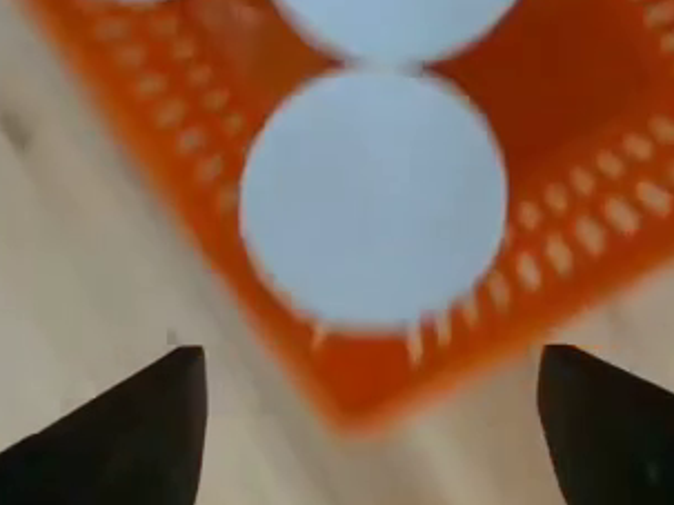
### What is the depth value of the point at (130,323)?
~207 millimeters

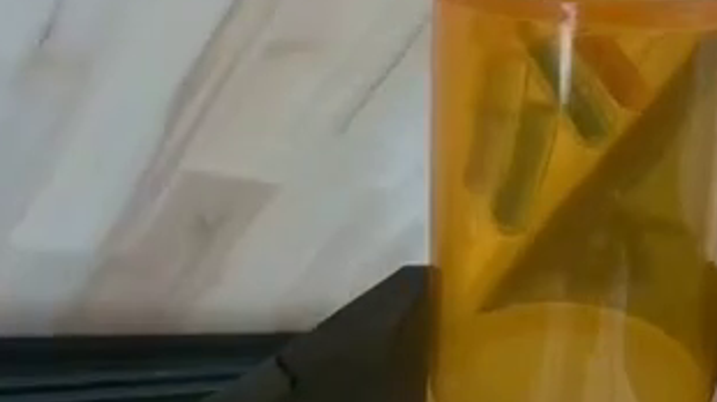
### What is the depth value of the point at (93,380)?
~373 millimeters

